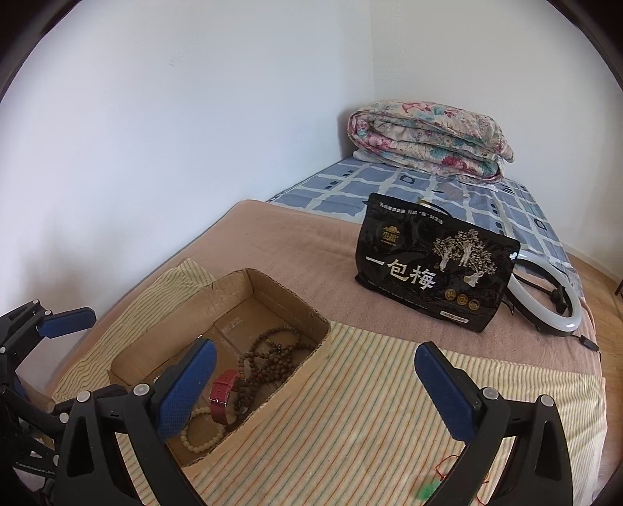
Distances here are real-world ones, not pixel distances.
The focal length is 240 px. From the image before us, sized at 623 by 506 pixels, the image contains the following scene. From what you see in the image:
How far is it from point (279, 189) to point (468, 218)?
61.7 centimetres

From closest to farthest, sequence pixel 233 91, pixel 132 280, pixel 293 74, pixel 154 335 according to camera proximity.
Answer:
1. pixel 154 335
2. pixel 132 280
3. pixel 233 91
4. pixel 293 74

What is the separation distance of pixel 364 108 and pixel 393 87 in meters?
0.533

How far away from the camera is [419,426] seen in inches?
8.37

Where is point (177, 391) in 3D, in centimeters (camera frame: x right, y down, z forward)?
(-5.0, 4.5, 7.0)

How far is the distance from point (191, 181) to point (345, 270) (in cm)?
40.4

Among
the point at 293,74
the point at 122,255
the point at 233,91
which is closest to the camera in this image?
the point at 122,255

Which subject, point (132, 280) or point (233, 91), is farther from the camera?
point (233, 91)

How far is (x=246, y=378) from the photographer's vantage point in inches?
10.46

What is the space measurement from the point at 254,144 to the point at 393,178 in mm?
522

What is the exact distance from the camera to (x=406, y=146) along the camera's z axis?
88.0 centimetres

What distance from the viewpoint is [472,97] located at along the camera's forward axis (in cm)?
86.4

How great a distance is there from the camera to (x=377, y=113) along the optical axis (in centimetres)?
82.6

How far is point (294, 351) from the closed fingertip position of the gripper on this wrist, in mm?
182

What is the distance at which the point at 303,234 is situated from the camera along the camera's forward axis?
20.65 inches

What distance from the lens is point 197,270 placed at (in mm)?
432

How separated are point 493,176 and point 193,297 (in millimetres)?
1124

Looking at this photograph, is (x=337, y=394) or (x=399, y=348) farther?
(x=399, y=348)

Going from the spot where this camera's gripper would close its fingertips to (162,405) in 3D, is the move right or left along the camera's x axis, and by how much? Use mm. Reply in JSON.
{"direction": "left", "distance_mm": 51}

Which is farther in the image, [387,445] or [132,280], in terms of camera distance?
[132,280]

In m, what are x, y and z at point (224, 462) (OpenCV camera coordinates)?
(-0.100, 0.215, 0.190)

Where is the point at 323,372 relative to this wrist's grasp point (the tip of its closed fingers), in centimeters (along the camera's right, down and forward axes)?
(1.1, 9.1, 15.2)

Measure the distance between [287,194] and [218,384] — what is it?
63.9 cm

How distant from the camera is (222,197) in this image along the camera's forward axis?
0.580 metres

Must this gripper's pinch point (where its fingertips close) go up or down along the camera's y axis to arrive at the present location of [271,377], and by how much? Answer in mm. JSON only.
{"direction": "down", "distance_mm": 94}

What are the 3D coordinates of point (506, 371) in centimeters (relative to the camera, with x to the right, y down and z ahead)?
(27.6, 14.4, 23.7)

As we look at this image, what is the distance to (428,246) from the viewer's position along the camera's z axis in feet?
1.020
